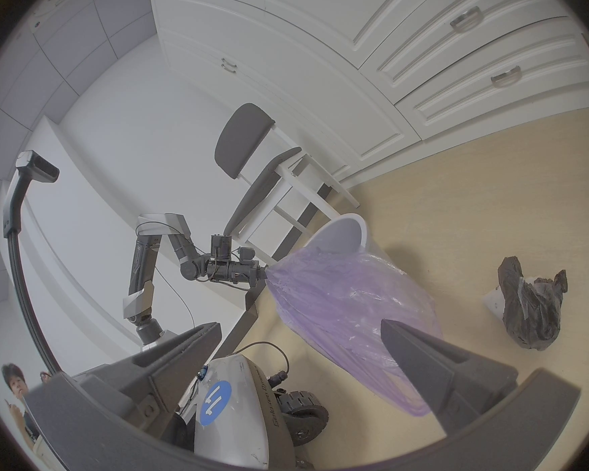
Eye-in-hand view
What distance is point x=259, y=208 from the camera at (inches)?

Approximately 22.6 inches.

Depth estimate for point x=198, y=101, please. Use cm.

Somewhere near 103.1 centimeters.

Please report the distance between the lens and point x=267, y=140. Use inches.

It's 49.3 inches away.

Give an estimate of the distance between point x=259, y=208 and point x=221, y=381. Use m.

Around 0.490 meters, point to point.

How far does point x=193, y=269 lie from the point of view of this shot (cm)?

Roughly 43.4 centimeters from the viewpoint.

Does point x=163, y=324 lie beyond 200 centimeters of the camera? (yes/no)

No

